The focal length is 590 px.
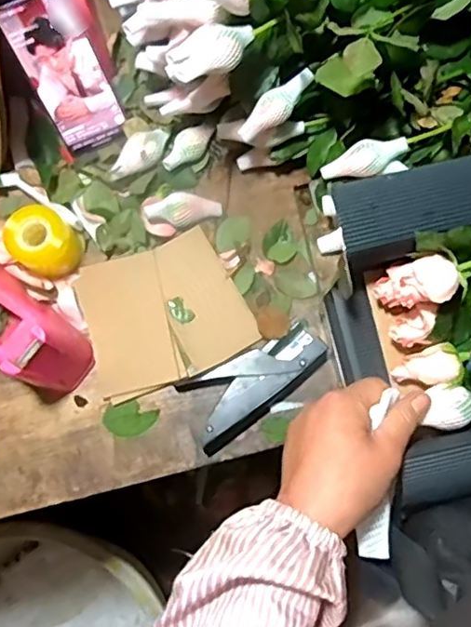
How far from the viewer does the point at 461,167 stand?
17.28 inches

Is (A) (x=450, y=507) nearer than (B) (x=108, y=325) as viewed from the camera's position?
Yes

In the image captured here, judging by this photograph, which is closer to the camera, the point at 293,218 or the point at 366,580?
the point at 366,580

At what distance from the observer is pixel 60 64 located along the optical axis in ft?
1.966

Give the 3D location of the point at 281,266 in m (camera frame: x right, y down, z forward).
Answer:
(0.049, -0.050, 0.620)

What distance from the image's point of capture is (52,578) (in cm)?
122.3

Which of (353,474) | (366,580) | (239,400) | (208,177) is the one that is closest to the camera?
(353,474)

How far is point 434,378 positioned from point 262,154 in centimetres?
30.2

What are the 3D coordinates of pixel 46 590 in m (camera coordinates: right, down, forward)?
(-0.375, 0.548, 1.216)

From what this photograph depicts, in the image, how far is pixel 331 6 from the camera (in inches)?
20.71

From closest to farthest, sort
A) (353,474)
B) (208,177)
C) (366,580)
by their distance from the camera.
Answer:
1. (353,474)
2. (366,580)
3. (208,177)

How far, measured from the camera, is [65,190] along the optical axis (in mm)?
647

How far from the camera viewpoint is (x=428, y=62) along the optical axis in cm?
56.4

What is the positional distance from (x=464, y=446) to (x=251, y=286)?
0.869 ft

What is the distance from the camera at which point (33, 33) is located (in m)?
0.577

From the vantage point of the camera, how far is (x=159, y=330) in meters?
0.609

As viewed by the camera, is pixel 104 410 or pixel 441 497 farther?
pixel 104 410

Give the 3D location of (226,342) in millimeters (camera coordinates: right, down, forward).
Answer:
(-9, 30, 602)

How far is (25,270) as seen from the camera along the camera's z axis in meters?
0.621

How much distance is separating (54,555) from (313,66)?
1.101 metres

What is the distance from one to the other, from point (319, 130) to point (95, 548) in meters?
0.754

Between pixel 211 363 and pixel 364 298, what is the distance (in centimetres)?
18.7

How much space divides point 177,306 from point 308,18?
0.302 meters
